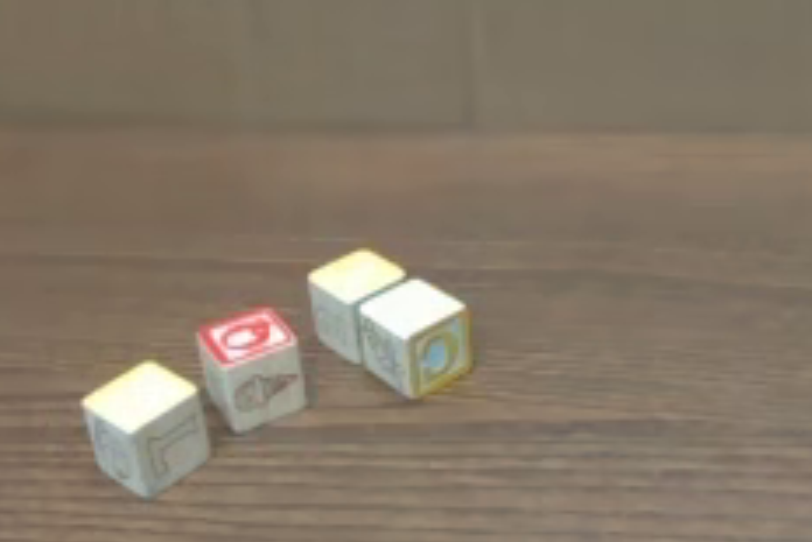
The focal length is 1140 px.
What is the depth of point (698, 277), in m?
0.479
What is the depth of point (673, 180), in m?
0.563
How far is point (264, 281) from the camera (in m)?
0.514
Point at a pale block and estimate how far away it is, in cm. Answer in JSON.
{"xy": [145, 414], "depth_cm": 38.1}
